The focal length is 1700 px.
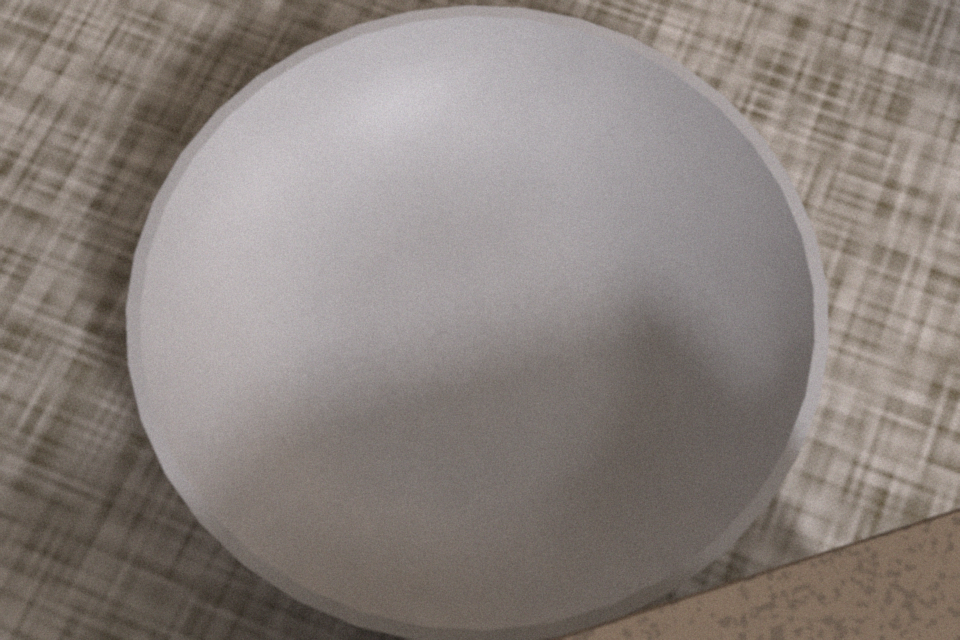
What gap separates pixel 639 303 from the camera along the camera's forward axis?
1.285 feet

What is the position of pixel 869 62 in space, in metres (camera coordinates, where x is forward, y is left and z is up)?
(0.423, -0.097, 0.064)

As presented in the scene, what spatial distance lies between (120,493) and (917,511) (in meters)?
0.176

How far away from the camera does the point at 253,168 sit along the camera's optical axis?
1.280 ft

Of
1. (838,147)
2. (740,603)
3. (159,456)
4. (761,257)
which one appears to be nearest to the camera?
(740,603)

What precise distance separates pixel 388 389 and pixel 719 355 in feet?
0.244

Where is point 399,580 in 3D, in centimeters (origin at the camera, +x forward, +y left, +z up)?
(35.3, 1.7, -5.4)

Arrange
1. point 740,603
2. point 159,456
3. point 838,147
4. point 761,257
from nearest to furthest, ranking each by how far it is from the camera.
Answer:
point 740,603
point 159,456
point 761,257
point 838,147

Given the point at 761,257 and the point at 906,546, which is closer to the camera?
the point at 906,546

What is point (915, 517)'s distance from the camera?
0.374 meters

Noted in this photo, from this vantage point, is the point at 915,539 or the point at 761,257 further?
the point at 761,257

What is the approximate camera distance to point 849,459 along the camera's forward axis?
0.380 metres

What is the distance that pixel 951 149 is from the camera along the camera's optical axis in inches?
16.24

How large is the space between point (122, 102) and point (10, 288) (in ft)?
0.181

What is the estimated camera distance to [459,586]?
1.160 ft

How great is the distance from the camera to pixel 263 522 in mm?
354

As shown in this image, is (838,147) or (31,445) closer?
(31,445)

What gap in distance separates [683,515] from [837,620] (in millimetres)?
84

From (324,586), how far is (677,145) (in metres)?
0.131

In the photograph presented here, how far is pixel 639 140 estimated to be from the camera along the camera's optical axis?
0.397m

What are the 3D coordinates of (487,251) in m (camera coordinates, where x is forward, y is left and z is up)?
(0.397, -0.002, 0.016)

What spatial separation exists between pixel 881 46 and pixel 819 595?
19.2 centimetres

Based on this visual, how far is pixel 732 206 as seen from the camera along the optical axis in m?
0.385
